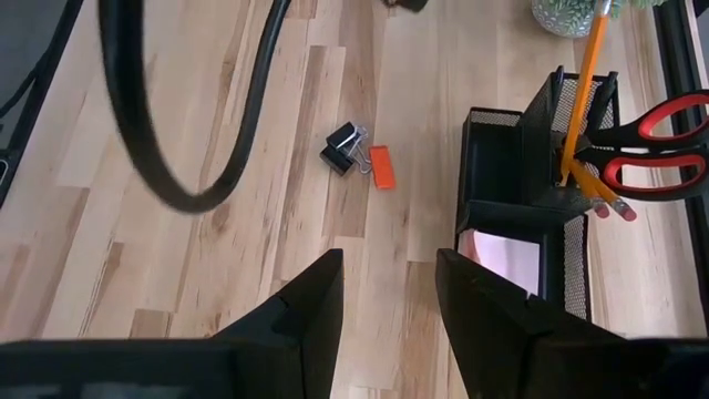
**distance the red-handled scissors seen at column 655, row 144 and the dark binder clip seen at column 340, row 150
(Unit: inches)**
10.4 in

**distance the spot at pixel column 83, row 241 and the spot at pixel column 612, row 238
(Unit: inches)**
21.6 in

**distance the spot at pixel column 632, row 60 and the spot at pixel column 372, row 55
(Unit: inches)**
12.1 in

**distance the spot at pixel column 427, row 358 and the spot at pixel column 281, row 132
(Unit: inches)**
11.0 in

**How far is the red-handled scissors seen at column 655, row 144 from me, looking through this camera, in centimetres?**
24.4 cm

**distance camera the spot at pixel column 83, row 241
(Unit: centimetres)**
38.2 cm

